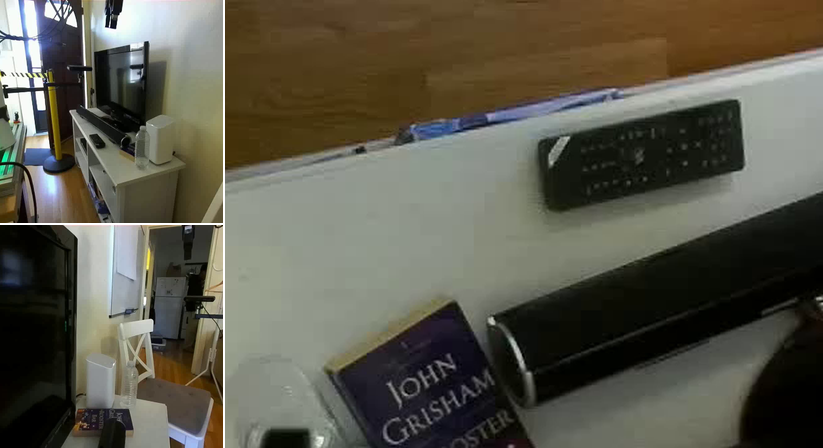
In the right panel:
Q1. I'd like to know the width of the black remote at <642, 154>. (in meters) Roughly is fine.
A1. approx. 0.06 m

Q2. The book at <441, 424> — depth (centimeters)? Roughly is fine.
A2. approx. 74 cm

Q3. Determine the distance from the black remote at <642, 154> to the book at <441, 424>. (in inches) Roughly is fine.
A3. approx. 10 in

